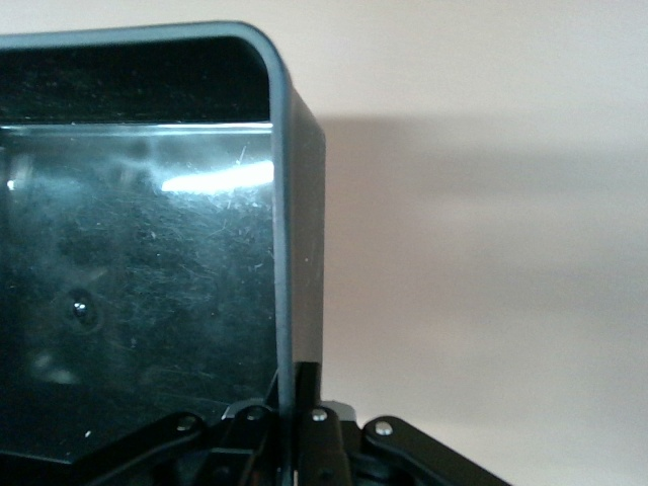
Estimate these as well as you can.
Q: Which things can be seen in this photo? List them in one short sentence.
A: A dark plastic bin, a black gripper and a plain pale surface are in view.
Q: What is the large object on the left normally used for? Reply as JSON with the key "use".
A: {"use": "holding or storing items"}
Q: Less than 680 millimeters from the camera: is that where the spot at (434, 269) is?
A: Yes.
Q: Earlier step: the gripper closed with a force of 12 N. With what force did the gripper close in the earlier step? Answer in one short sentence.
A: The gripper closed with a force of 12 N.
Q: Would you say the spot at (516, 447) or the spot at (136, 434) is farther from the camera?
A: The spot at (516, 447).
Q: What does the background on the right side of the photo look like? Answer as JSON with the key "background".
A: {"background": "a plain, pale surface with a soft shadow on it"}
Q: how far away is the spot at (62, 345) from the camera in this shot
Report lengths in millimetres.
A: 250 millimeters.
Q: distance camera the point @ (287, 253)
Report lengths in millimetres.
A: 112 millimeters.
